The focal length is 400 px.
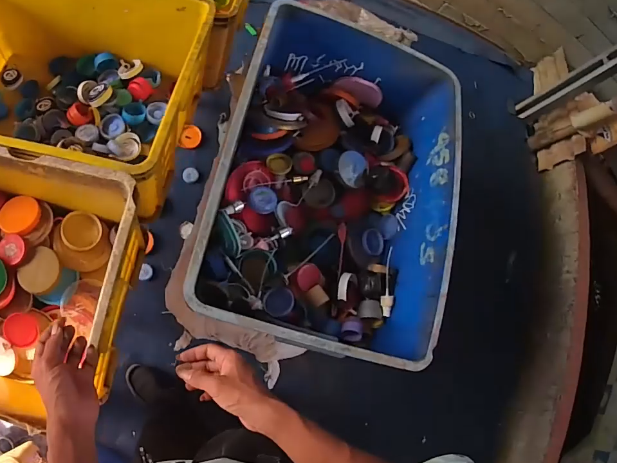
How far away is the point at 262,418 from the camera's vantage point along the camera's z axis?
0.412 m

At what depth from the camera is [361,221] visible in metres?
0.891

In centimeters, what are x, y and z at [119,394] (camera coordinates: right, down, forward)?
(-61.8, 55.0, 113.0)

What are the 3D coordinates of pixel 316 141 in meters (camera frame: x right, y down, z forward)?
(0.024, -0.204, 0.889)

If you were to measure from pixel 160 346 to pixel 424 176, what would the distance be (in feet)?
3.202

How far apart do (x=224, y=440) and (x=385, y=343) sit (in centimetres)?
41.0

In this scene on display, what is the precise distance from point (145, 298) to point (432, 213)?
990mm

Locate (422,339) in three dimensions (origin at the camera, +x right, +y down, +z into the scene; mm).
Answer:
(204, 178, 647)

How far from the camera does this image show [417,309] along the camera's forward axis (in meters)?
0.695

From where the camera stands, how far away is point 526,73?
2.527 meters

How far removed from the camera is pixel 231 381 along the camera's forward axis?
421 millimetres

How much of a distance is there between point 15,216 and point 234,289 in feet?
1.573

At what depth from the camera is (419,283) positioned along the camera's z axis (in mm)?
726

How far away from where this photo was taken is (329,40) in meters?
0.806

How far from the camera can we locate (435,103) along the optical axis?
84.3 cm

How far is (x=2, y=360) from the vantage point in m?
0.581

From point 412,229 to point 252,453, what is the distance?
22.28 inches
